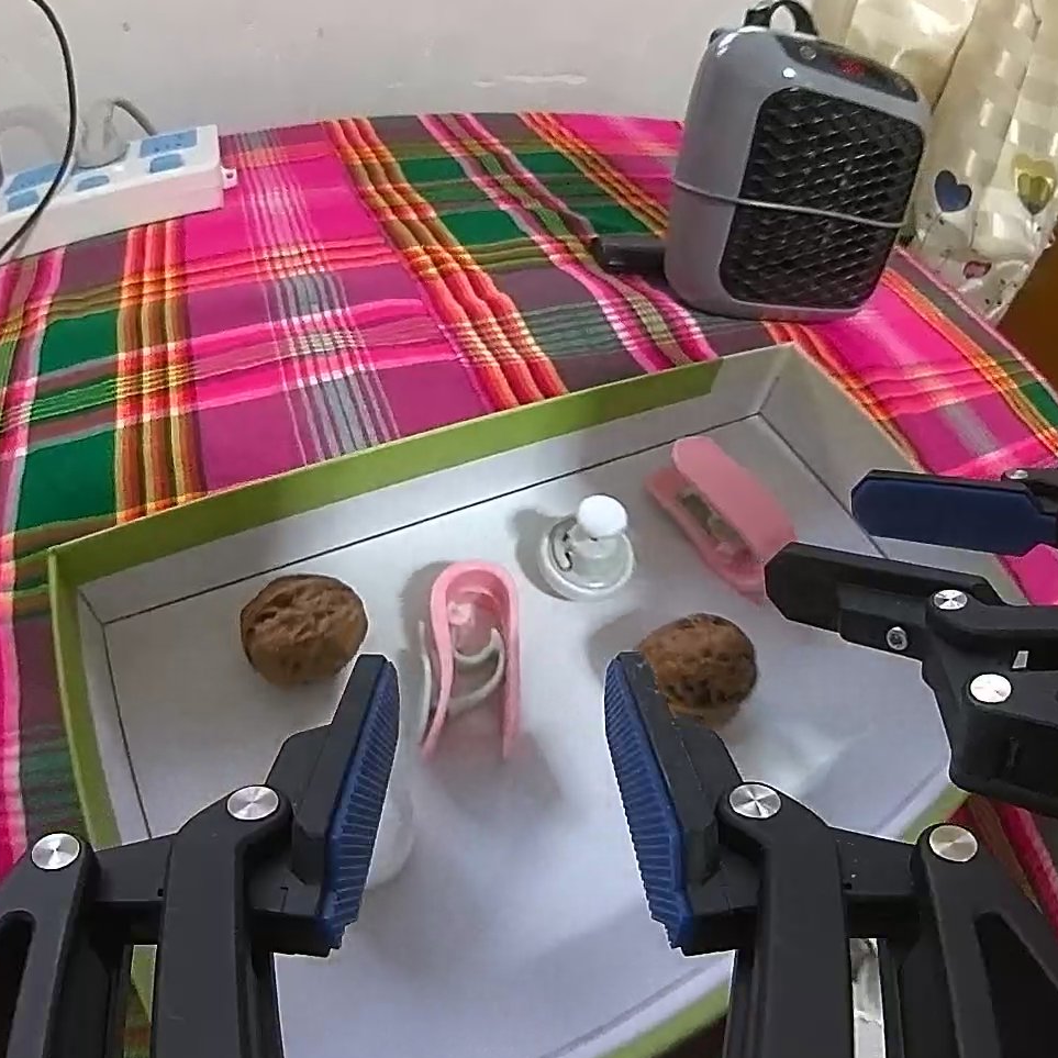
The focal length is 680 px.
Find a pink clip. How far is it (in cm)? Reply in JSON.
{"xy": [716, 500], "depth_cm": 18.5}
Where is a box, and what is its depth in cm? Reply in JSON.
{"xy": [509, 976], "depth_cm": 12.0}
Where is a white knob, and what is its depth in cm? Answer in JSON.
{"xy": [600, 514], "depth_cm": 16.6}
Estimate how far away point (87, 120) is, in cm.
28.2
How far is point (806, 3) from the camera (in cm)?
49.5
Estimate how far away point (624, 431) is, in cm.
21.1
